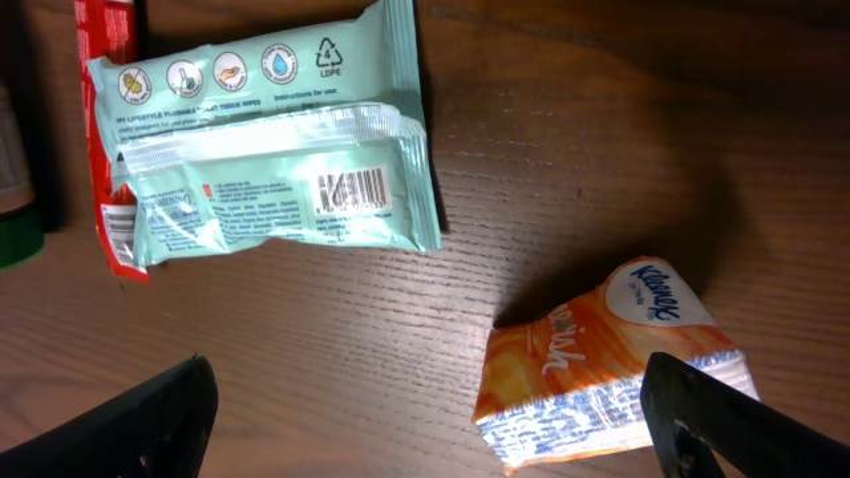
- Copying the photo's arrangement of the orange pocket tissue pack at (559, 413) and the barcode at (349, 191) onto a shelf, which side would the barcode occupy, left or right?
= left
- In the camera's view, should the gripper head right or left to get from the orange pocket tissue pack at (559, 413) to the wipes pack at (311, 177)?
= left
